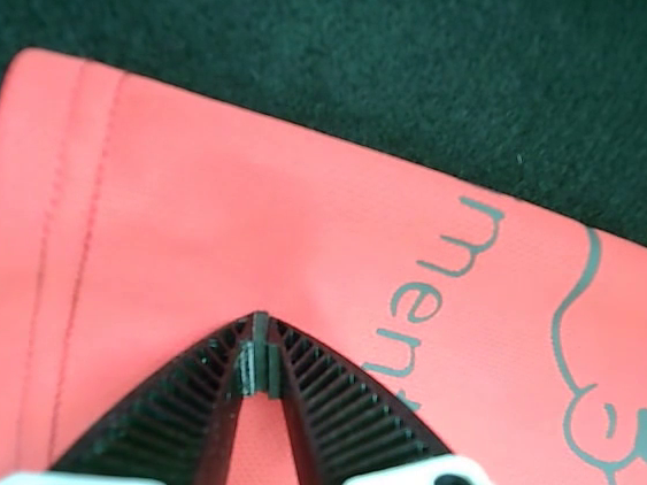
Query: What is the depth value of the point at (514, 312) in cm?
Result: 15.3
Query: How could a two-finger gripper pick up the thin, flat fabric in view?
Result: Pinch a fold and lift
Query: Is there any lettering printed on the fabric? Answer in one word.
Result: Yes
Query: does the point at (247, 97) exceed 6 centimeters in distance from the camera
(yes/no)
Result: yes
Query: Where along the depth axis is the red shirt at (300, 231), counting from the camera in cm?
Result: 13.5
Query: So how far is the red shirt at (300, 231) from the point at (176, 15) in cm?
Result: 6.4
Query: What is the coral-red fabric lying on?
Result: A dark green surface
